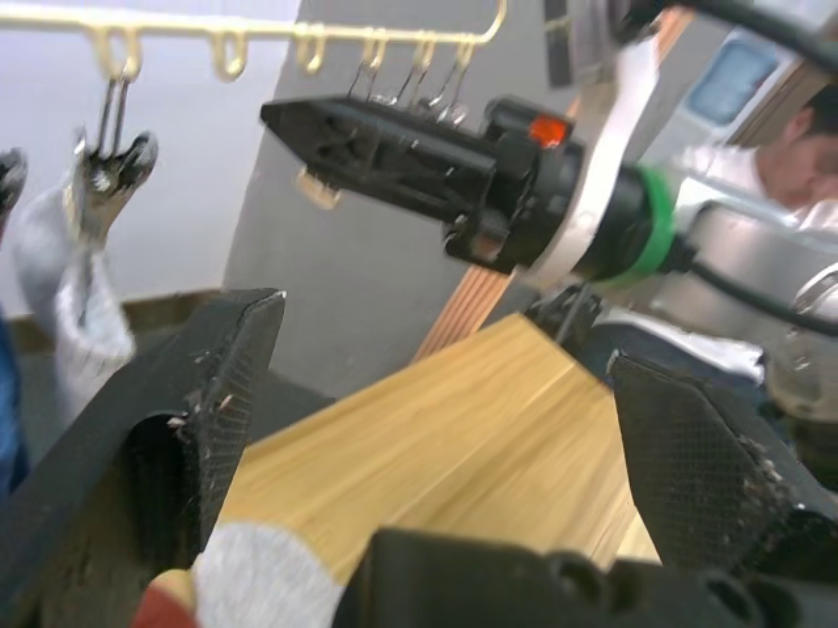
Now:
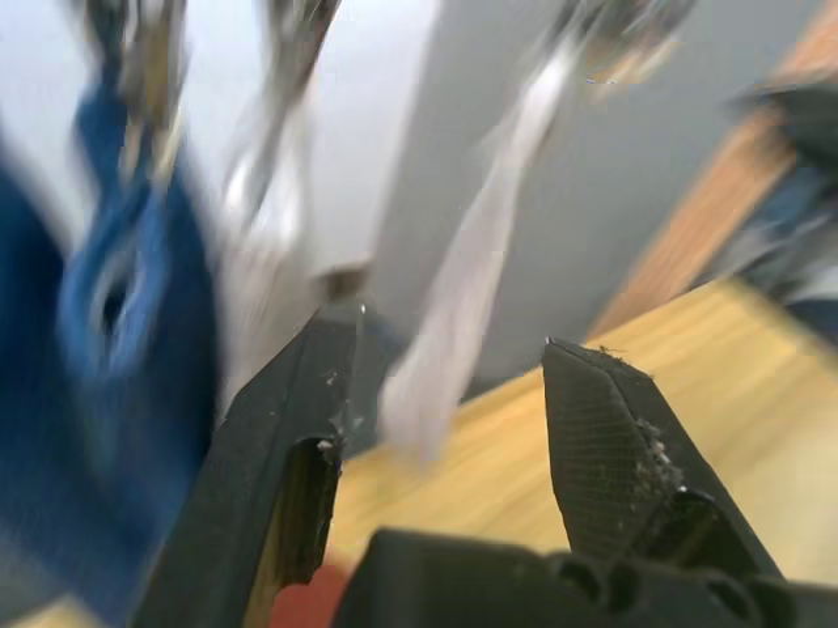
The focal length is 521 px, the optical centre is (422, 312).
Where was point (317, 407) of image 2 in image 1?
on the gripper
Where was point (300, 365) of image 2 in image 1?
on the gripper
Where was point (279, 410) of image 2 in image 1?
on the gripper
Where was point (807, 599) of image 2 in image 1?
on the gripper
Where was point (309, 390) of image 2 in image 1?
on the gripper
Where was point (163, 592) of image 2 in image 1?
on the gripper
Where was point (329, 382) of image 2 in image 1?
on the gripper
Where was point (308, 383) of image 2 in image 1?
on the gripper
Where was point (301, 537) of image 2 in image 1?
on the gripper
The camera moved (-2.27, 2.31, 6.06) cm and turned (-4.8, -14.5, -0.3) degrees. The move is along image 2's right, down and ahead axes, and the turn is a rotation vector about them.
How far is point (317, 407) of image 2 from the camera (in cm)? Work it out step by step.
Same point in image 1: it moves with the camera, so can't triangulate
Depth ≈ 6.8 cm
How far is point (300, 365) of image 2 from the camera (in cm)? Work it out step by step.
Same point in image 1: it moves with the camera, so can't triangulate
Depth ≈ 7.5 cm
